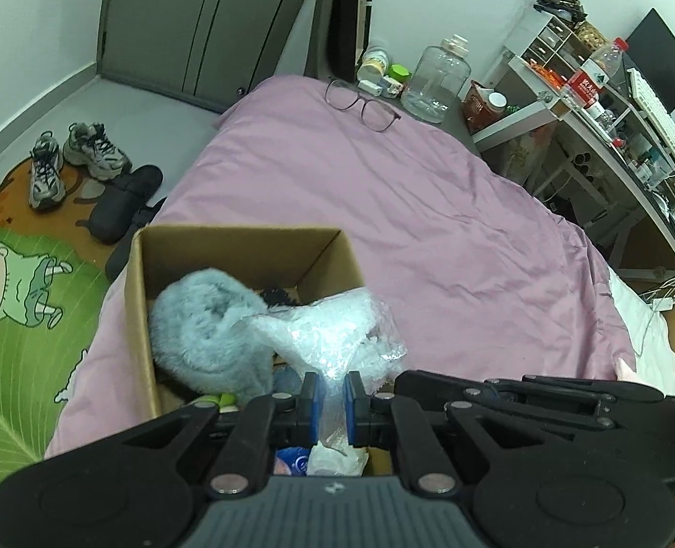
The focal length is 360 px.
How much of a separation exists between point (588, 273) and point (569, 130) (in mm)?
646

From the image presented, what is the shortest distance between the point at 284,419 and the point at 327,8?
2.525 ft

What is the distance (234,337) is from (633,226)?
170.5cm

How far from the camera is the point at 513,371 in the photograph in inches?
15.43

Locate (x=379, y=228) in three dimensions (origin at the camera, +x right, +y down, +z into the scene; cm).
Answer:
(5.2, -5.8, 44.3)

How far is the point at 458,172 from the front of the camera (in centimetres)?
60.9

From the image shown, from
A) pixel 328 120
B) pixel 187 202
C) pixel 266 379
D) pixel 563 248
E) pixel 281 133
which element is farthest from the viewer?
pixel 563 248

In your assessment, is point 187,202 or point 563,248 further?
point 563,248

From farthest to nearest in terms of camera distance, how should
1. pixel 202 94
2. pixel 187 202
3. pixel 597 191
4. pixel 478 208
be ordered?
1. pixel 202 94
2. pixel 597 191
3. pixel 478 208
4. pixel 187 202

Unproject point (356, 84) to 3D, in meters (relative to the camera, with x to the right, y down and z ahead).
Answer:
(0.047, -0.458, 0.767)

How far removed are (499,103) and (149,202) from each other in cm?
95.6

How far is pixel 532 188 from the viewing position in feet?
3.458

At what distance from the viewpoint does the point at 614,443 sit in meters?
0.086

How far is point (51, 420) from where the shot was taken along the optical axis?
1.613 ft

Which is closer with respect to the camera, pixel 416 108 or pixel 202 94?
pixel 416 108

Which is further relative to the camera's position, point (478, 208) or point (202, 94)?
point (202, 94)

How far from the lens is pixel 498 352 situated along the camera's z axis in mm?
400

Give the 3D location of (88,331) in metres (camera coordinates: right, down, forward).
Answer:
(-0.543, 0.116, 0.626)

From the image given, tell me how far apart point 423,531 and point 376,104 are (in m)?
0.643

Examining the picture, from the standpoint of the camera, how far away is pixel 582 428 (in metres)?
0.101

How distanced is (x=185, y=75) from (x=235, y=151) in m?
1.026

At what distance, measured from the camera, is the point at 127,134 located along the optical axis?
0.982 metres

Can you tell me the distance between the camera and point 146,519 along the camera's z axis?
4.2 centimetres
